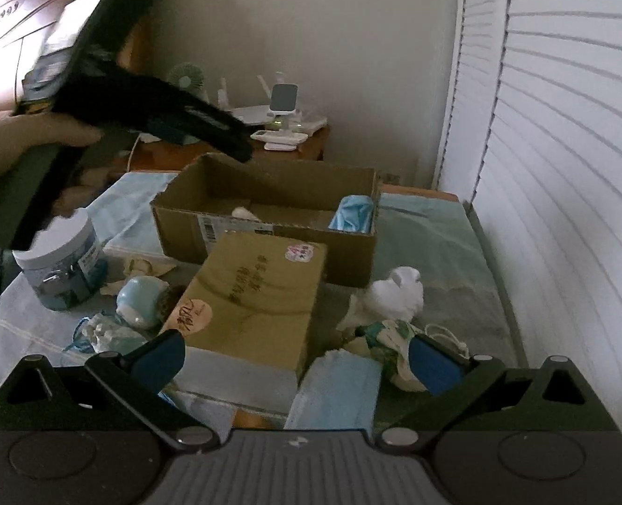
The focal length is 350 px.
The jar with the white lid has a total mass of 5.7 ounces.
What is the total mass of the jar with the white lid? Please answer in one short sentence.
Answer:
The jar with the white lid has a total mass of 5.7 ounces.
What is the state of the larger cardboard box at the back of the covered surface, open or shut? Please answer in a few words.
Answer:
Open at the top
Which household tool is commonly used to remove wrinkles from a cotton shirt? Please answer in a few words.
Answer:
A clothes iron
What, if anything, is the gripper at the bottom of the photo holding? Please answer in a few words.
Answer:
Nothing at all
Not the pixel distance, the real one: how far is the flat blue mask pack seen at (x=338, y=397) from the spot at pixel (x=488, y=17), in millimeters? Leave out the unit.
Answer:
677
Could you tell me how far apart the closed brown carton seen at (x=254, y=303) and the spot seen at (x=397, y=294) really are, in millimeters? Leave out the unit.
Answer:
113
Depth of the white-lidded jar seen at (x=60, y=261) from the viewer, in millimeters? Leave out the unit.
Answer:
270
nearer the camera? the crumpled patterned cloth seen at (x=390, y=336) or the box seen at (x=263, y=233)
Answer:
crumpled patterned cloth
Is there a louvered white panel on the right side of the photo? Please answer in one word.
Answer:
Yes
